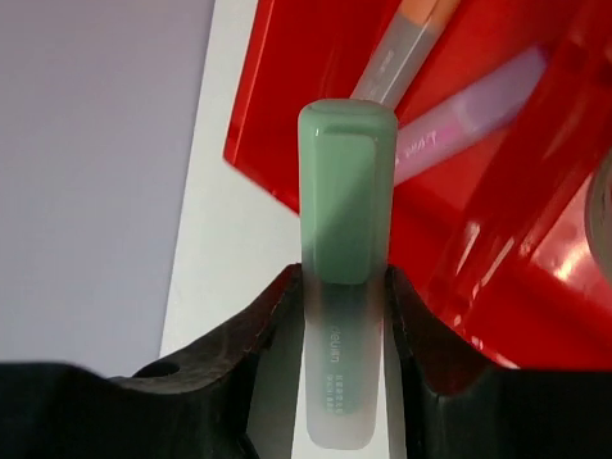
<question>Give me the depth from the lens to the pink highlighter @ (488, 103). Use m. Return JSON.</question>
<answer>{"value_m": 0.214}</answer>
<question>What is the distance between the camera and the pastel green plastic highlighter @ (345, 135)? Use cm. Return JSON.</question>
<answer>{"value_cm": 11.4}</answer>
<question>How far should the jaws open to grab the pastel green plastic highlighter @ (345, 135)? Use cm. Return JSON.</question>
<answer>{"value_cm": 2.1}</answer>
